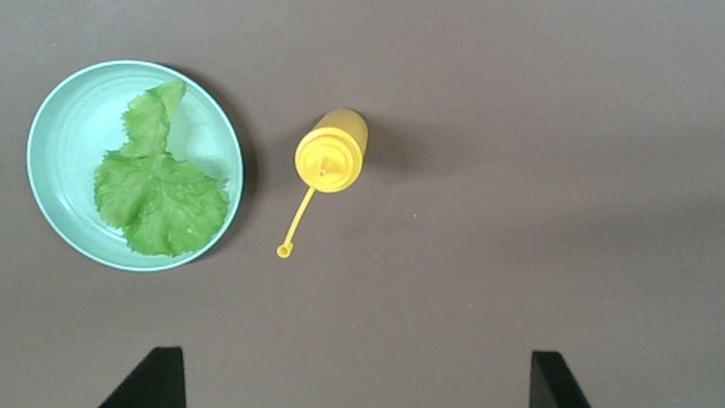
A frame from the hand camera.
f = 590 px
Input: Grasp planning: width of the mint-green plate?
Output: 202mm
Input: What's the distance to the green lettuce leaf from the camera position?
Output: 553mm
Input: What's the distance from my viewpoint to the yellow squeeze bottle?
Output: 411mm
